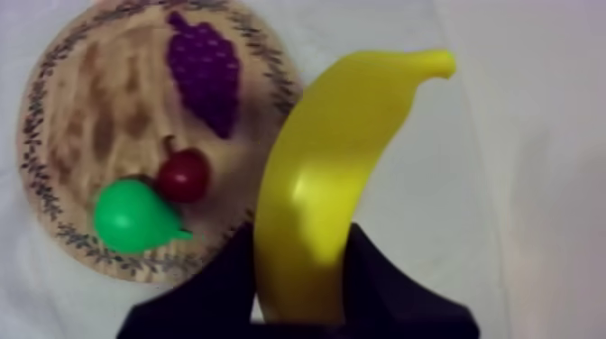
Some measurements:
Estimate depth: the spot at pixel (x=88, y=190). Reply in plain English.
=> The depth of the spot at pixel (x=88, y=190) is 291 millimeters.
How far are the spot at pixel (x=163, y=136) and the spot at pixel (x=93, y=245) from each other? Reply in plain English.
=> distance from the spot at pixel (x=163, y=136) to the spot at pixel (x=93, y=245) is roughly 129 millimeters
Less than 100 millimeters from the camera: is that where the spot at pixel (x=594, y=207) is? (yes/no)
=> no
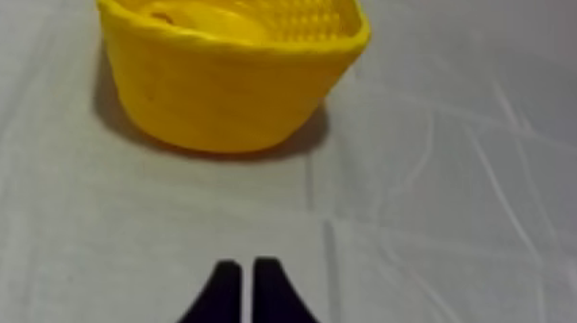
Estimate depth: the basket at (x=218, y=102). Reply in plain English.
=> The depth of the basket at (x=218, y=102) is 314 millimeters.
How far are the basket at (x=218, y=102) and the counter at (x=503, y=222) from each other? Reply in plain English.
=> distance from the basket at (x=218, y=102) to the counter at (x=503, y=222) is roughly 259 millimeters
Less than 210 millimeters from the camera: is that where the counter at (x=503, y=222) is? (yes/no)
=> no
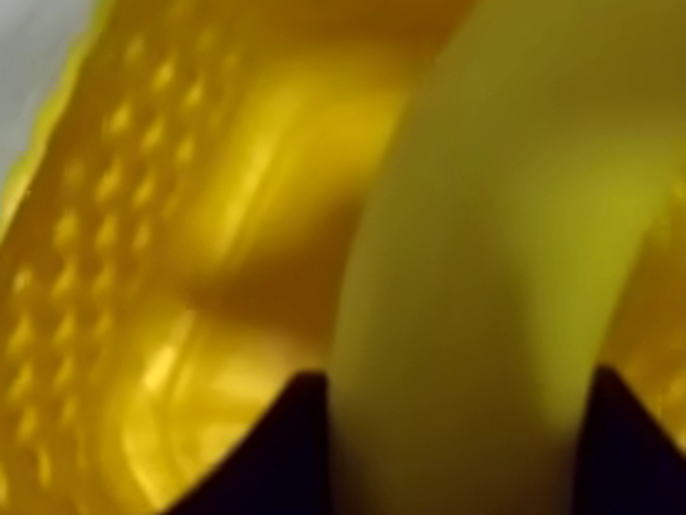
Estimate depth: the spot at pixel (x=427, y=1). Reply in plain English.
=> The depth of the spot at pixel (x=427, y=1) is 246 millimeters.
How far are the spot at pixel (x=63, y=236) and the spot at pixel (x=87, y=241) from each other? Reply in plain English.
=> distance from the spot at pixel (x=63, y=236) to the spot at pixel (x=87, y=241) is roughly 16 millimeters
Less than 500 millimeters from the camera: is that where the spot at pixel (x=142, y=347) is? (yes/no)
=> yes
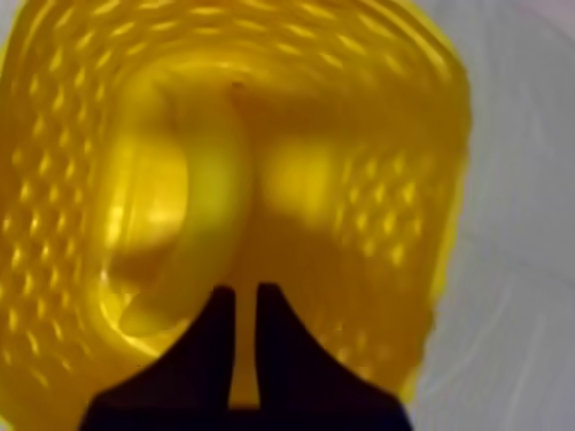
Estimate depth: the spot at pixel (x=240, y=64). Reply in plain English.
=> The depth of the spot at pixel (x=240, y=64) is 240 millimeters.
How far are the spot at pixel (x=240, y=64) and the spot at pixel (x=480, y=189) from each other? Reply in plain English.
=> distance from the spot at pixel (x=240, y=64) to the spot at pixel (x=480, y=189) is roughly 175 millimeters
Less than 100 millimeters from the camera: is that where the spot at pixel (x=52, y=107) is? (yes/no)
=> no
